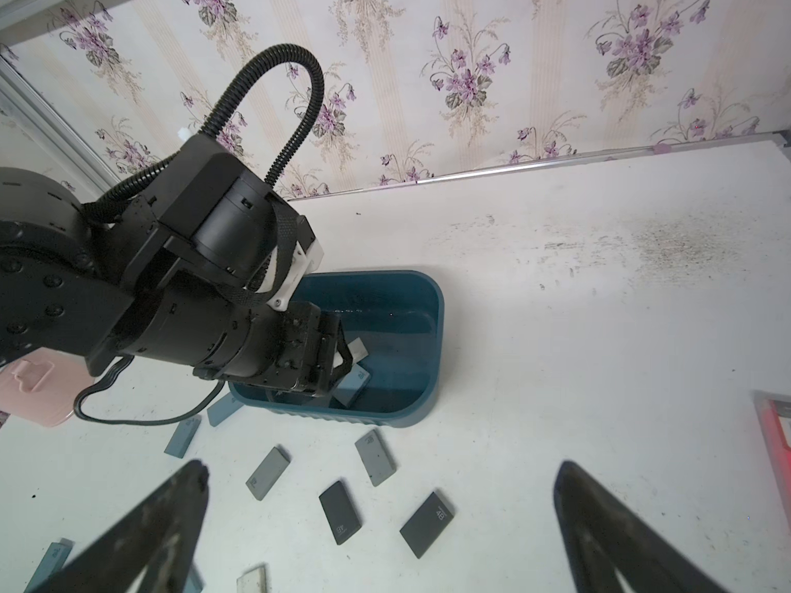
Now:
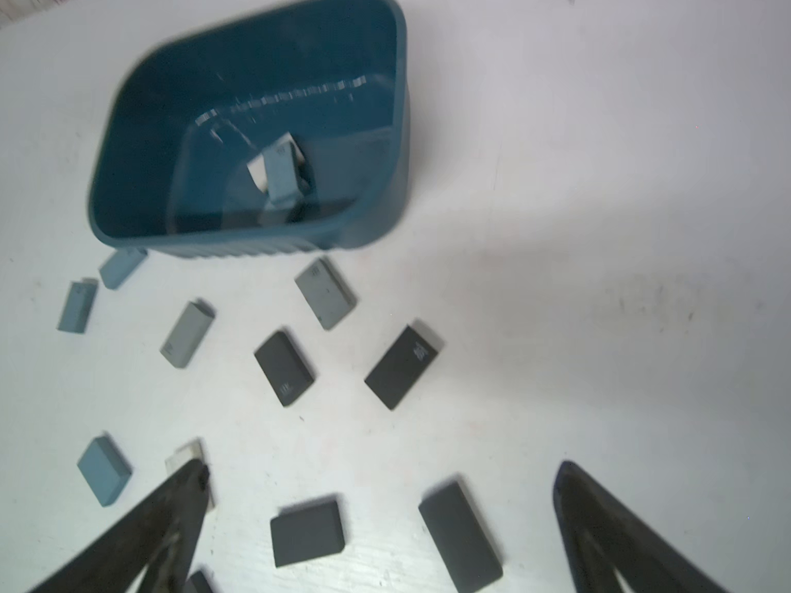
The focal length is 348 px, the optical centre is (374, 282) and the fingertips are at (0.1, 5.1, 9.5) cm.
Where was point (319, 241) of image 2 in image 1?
[376, 420]
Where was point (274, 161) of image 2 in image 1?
[346, 354]
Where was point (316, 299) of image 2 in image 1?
[369, 460]
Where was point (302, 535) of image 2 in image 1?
out of view
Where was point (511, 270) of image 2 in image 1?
[505, 461]
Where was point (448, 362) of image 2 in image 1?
[460, 526]
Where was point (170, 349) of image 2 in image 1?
[254, 482]
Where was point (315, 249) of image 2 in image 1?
[372, 423]
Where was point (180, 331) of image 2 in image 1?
[264, 469]
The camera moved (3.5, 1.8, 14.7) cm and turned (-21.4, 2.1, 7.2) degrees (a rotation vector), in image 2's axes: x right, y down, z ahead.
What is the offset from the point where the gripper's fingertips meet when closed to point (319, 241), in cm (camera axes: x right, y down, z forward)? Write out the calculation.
Same point in image 1: (376, 420)
Lens distortion: small
Corrected for the turn = (376, 420) rotated by (21.4, -2.1, -7.2) degrees = (372, 283)
Parallax in x = 372 − 319 = 53 px
Pixels from centre = 372 − 374 = -2 px
Depth = (focal length × move right − pixels from centre × move ahead) / parallax = (348 × 3.5 − (-2) × 14.7) / 53 = (1218 − (-29.4)) / 53 = 1247.4 / 53 = 23.5 cm
Right of the camera ≈ -3.7 cm
Down from the camera ≈ -2.6 cm
Offset = (right, down, depth) − fingertips = (-3.7, -2.6, 23.5) − (0.1, 5.1, 9.5) = (-3.8, -7.7, 14.0) cm
Between the fingers? no
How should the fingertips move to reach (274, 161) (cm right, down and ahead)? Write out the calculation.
Same point in image 1: (346, 354)
Lens distortion: small, but non-square pixels can throw off triangulation
Estimated depth ≈ 27.4 cm
Right of the camera ≈ -7.8 cm
Down from the camera ≈ -9.0 cm
Offset = (right, down, depth) − fingertips = (-7.8, -9.0, 27.4) − (0.1, 5.1, 9.5) = (-7.9, -14.1, 17.9) cm
Between the fingers? no
